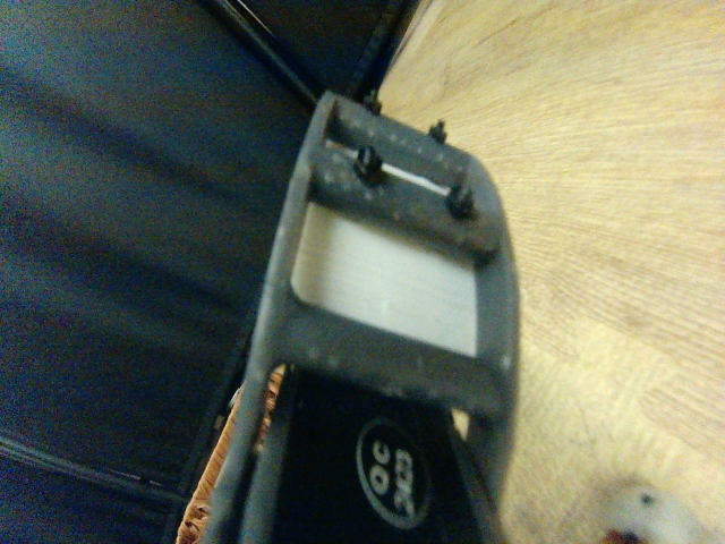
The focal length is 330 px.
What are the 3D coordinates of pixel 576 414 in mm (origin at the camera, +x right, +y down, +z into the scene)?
(95, 66, 130)

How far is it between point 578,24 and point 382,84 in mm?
433

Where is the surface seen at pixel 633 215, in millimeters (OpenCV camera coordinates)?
(129, -13, 142)

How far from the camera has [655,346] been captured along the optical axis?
0.117 m

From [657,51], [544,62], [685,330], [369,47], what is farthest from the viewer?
[369,47]

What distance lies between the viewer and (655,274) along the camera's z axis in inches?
4.98

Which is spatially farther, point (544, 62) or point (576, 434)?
point (544, 62)

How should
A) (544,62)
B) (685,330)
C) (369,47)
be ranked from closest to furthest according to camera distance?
(685,330) → (544,62) → (369,47)

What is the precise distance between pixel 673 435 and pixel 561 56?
0.227m

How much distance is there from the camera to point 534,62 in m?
0.244

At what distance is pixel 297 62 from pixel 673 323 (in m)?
0.609

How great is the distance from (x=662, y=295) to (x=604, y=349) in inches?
1.14

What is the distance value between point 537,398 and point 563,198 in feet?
0.337

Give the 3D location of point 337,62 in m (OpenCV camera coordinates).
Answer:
(0.001, -0.328, 0.596)

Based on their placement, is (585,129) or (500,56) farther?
(500,56)

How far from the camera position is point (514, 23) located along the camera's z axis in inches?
11.45

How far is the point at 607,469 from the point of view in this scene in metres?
0.114

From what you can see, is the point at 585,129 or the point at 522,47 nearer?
the point at 585,129

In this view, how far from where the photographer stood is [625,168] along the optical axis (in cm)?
15.3

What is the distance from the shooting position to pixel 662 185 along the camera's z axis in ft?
0.448

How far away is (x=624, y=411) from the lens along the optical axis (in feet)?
0.383

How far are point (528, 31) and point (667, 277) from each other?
0.783 ft

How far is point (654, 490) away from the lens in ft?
0.329
